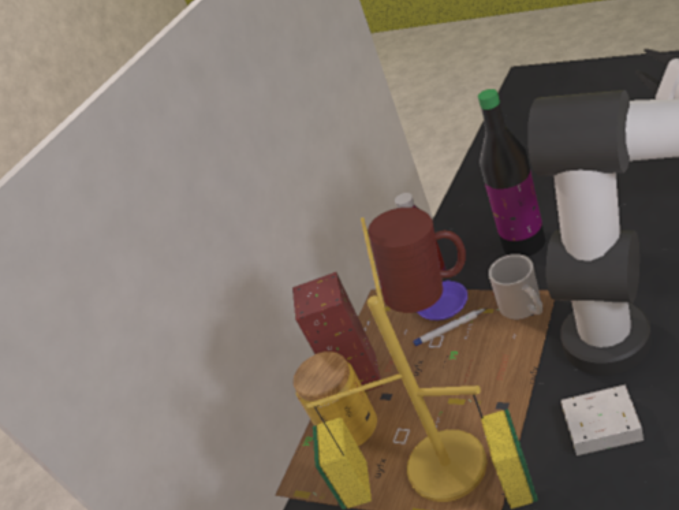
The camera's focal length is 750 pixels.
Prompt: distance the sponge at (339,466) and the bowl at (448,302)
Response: approx. 0.442 meters

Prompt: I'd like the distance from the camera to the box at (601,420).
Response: approx. 0.966 meters

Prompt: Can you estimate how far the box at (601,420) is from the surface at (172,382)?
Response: approx. 0.764 meters

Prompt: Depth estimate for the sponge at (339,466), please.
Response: approx. 0.911 meters

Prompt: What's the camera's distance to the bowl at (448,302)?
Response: approx. 1.271 meters

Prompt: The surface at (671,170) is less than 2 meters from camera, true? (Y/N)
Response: Y

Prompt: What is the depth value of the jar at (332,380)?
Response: approx. 1.045 meters

